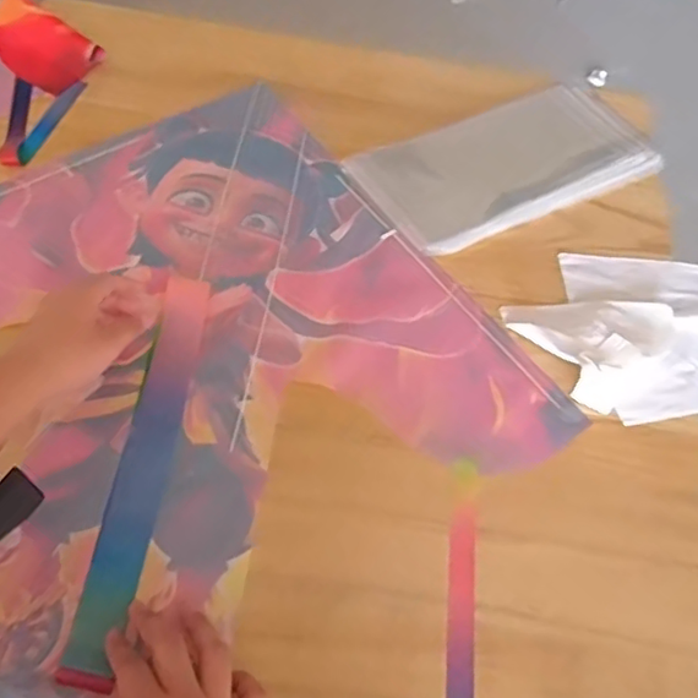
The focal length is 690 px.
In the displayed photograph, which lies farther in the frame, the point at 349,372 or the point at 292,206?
the point at 292,206

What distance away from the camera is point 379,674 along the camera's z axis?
52.4 cm

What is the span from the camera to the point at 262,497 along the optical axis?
1.854ft

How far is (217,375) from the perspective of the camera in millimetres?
604

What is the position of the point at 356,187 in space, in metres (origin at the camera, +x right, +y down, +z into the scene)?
(0.005, -0.174, 0.743)

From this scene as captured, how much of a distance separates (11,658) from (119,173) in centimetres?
46.6

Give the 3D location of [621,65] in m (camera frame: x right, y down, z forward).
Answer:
(0.695, -0.742, 1.879)

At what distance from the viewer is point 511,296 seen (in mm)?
708

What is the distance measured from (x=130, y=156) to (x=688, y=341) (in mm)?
591

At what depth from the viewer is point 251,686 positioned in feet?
1.522

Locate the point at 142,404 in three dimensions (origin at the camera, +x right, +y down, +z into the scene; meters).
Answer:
(-0.179, 0.048, 0.578)

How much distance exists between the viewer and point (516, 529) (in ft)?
1.928

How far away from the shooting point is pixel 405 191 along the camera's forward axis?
2.421 feet

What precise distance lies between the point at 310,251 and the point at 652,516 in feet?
1.221

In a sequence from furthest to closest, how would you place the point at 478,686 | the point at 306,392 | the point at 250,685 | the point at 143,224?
the point at 143,224 > the point at 306,392 > the point at 478,686 > the point at 250,685

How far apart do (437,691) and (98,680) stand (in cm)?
23.9

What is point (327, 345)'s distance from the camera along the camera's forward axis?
63.9cm

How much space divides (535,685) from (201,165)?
0.557 m

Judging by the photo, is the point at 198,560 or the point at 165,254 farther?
the point at 165,254

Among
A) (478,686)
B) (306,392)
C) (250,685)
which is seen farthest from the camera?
(306,392)

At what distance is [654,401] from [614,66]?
1.488 metres

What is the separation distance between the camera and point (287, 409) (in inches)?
23.65

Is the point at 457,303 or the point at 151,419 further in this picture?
the point at 457,303
